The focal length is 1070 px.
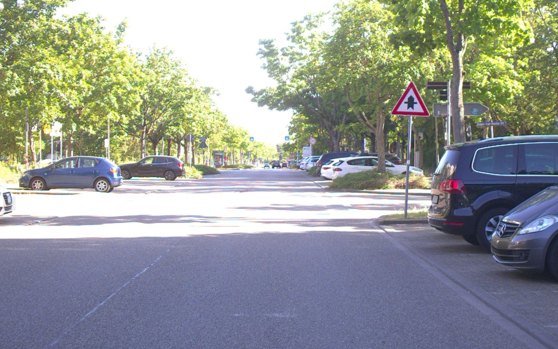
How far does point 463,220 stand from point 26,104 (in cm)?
3263

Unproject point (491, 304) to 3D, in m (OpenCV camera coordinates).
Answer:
(2.24, 1.36, 11.29)

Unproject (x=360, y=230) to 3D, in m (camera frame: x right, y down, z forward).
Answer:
(1.67, 1.14, 22.05)

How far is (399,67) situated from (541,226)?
118ft

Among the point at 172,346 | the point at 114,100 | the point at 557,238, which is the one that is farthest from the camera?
the point at 114,100

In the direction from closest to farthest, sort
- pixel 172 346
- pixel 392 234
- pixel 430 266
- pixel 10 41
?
pixel 172 346 < pixel 430 266 < pixel 392 234 < pixel 10 41

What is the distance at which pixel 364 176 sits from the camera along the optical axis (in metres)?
47.2

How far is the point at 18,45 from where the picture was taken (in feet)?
146

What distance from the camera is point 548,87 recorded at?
5074 cm

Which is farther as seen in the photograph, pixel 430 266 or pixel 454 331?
pixel 430 266

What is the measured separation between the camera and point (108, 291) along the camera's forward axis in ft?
39.3

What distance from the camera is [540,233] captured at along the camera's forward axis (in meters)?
12.4

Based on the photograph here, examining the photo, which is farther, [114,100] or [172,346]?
[114,100]

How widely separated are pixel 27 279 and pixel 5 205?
34.4ft

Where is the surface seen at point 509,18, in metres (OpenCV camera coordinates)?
(5.36, -3.60, 24.93)

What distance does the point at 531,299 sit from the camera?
11393 mm

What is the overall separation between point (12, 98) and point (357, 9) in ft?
53.5

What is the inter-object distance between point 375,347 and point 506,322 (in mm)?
1944

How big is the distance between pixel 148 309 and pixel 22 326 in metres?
1.44

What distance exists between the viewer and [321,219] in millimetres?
25168

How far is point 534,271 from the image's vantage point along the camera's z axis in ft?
40.6

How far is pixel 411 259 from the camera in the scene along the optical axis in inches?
635
